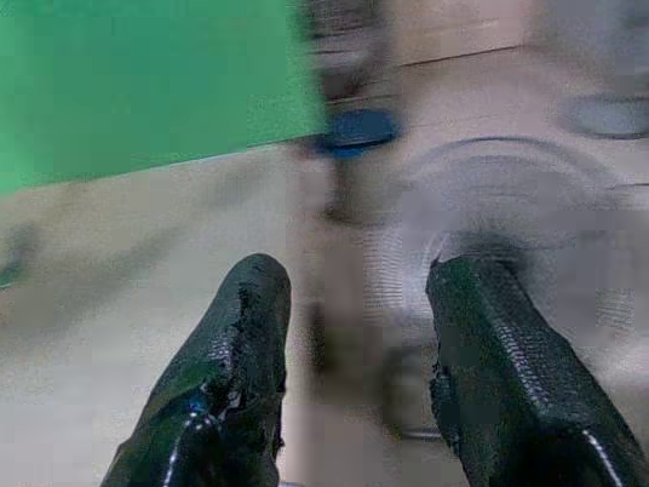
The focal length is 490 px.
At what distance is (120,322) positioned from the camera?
0.32 meters

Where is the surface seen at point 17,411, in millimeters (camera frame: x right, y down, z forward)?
(-173, 94, 280)

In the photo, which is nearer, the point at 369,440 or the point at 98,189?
the point at 98,189

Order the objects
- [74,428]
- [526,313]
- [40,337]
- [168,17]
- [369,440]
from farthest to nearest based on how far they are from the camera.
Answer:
[369,440] → [168,17] → [40,337] → [74,428] → [526,313]

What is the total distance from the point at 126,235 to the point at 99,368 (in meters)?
0.14

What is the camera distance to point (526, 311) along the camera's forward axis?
7.4 cm

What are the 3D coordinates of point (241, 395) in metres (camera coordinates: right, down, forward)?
(-0.011, 0.020, 0.067)

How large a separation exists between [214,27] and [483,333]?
1.325 feet

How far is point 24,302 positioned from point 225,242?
0.15 m

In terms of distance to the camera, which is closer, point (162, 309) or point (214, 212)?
point (162, 309)

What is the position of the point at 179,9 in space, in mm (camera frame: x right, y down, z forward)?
(-119, -193, 397)

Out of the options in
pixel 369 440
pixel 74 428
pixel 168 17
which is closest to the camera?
pixel 74 428

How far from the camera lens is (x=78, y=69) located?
1.386 ft

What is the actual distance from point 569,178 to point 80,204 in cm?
63.7

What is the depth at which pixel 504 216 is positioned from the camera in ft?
2.58

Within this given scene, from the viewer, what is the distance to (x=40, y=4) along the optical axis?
15.35 inches

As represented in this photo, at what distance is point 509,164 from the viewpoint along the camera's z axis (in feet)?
2.43

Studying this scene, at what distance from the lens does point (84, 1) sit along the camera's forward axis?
390 mm

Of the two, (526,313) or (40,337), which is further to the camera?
(40,337)

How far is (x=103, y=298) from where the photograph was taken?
1.123 ft

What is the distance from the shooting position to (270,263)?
103 millimetres

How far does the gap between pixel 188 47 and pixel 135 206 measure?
146mm

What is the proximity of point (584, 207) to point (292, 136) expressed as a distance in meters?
0.48
